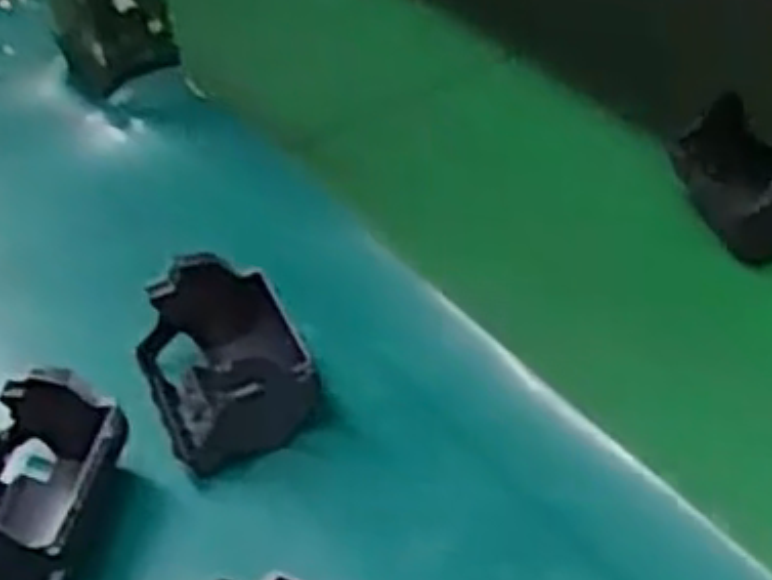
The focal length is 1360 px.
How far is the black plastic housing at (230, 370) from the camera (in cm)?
47.4
